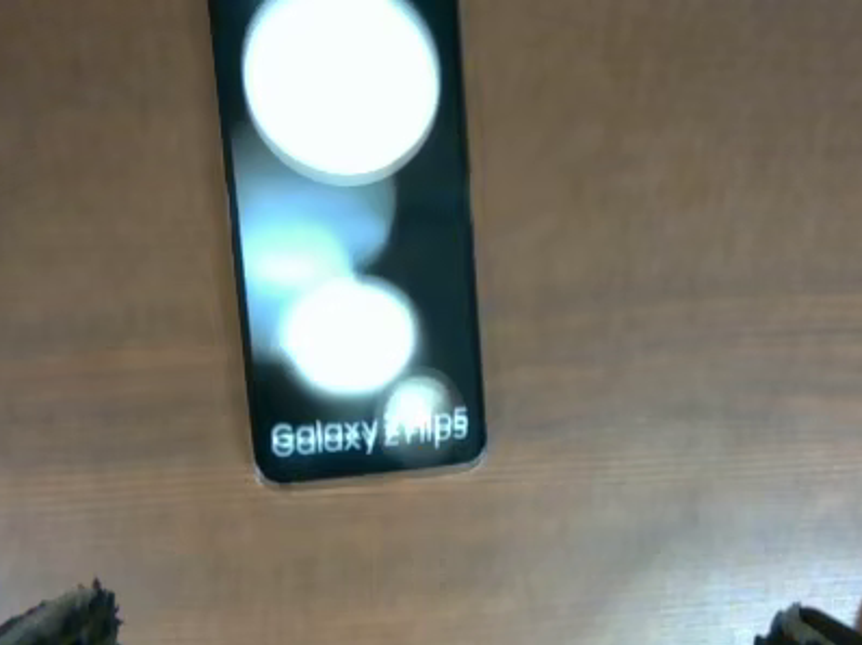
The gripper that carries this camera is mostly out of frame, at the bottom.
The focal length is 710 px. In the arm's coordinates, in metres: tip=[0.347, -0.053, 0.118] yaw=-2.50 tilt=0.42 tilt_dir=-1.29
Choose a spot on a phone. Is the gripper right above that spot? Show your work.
Phone: pixel (338, 68)
Where the gripper would land: (387, 477)
Gap right in the image: about -0.014 m
Gap up in the image: about 0.120 m
Image right, in the arm's axes = (cos(yaw), sin(yaw)) = (cos(-2.50), sin(-2.50)) = (-0.801, -0.598)
Image up, in the arm's axes = (-sin(yaw), cos(yaw)) = (0.598, -0.801)
Move = gap right * image right + gap up * image up = -0.014 * (-0.801, -0.598) + 0.120 * (0.598, -0.801) = (0.083, -0.088) m
Target = tip + move = (0.347, -0.053) + (0.083, -0.088) = (0.430, -0.141) m
Length of the move = sqrt(0.083^2 + (-0.088)^2) = 0.121 m
Lined up (within 0.02 m)? 0.121 >= 0.02, so no
